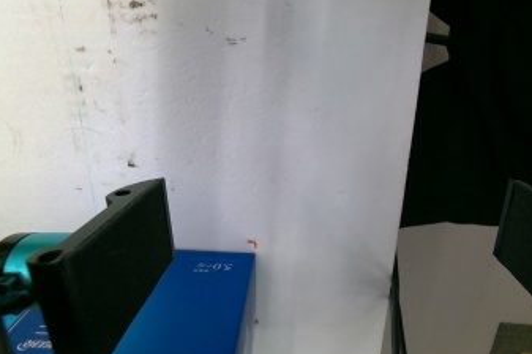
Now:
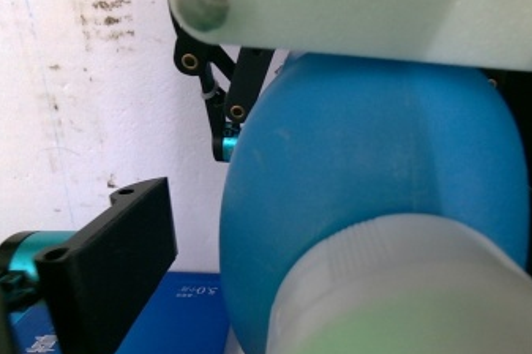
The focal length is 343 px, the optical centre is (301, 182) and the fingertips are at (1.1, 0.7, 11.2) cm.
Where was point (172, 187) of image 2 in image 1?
[190, 166]
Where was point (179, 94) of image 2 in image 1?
[198, 76]
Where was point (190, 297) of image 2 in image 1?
[207, 272]
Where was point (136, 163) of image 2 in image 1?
[156, 143]
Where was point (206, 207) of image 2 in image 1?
[222, 186]
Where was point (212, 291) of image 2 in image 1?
[228, 267]
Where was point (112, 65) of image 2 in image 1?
[135, 47]
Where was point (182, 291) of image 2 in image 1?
[199, 267]
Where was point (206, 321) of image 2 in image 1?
[223, 294]
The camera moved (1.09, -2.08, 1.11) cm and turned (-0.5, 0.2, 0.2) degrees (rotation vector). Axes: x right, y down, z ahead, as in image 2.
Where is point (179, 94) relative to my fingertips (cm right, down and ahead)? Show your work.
In image 1: (198, 76)
Lens distortion: small
Corrected for the turn = (198, 76) rotated by (0.5, -0.2, -0.2) degrees = (196, 73)
Shift in y = 73 − 94 = -21 px
Pixels from centre = 73 − 182 = -109 px
Depth = (focal length × move down − pixels from centre × move ahead) / shift = (343 × (-2.08) − (-109) × 1.11) / (-21) = (-713.44 − (-120.99)) / (-21) = -592.45 / (-21) = 28.2 cm
Right of the camera = (x − centre x) × depth / focal length = (179 − 301) × 28.2 / 343 = -10.0 cm
Down from the camera = (y − centre y) × depth / focal length = (94 − 182) × 28.2 / 343 = -7.2 cm
From the fingertips = (right, down, depth) − fingertips = (-10.0, -7.2, 28.2) − (1.1, 0.7, 11.2) = (-11.1, -7.9, 17.0) cm
Between the fingers? no
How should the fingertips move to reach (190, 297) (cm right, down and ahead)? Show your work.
In image 1: (207, 272)
Lens distortion: small
Corrected for the turn = (207, 272) rotated by (0.5, -0.2, -0.2) degrees = (206, 269)
Shift in y = 269 − 297 = -28 px
Pixels from centre = 269 − 182 = 87 px
Depth = (focal length × move down − pixels from centre × move ahead) / shift = (343 × (-2.08) − 87 × 1.11) / (-28) = (-713.44 − 96.57) / (-28) = -810.01 / (-28) = 28.9 cm
Right of the camera = (x − centre x) × depth / focal length = (190 − 301) × 28.9 / 343 = -9.4 cm
Down from the camera = (y − centre y) × depth / focal length = (297 − 182) × 28.9 / 343 = 9.7 cm
From the fingertips = (right, down, depth) − fingertips = (-9.4, 9.7, 28.9) − (1.1, 0.7, 11.2) = (-10.5, 9.0, 17.7) cm
Between the fingers? no
